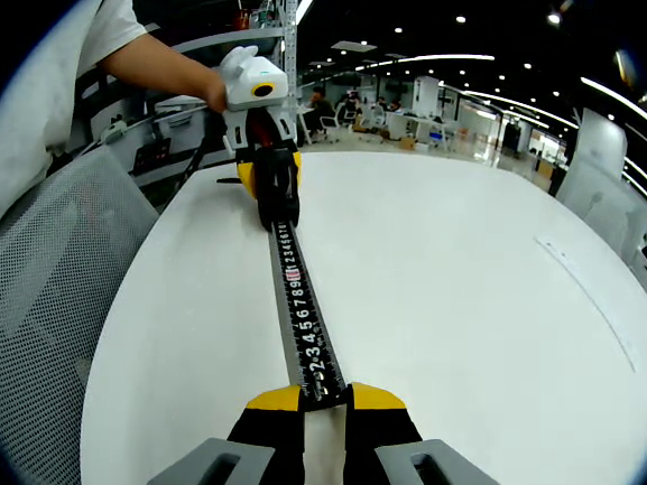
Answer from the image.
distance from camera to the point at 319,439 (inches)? 3.5
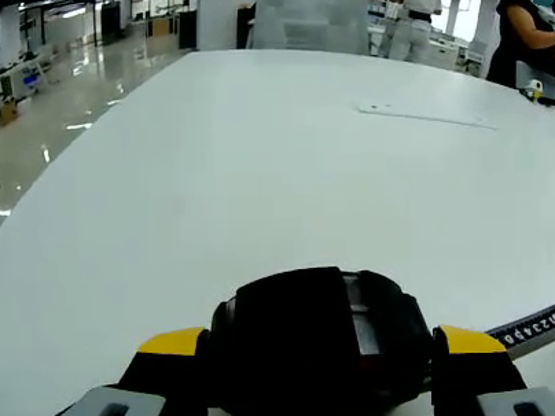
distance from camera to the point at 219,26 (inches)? 148.4
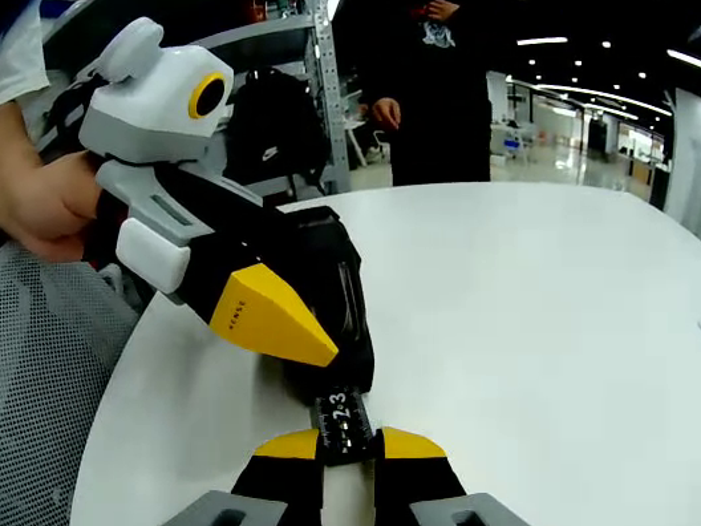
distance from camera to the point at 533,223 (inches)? 13.0
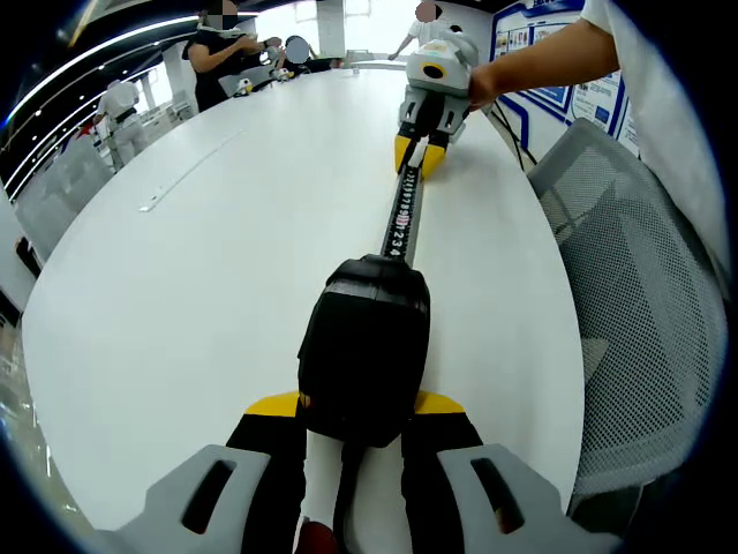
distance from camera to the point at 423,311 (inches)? 3.0
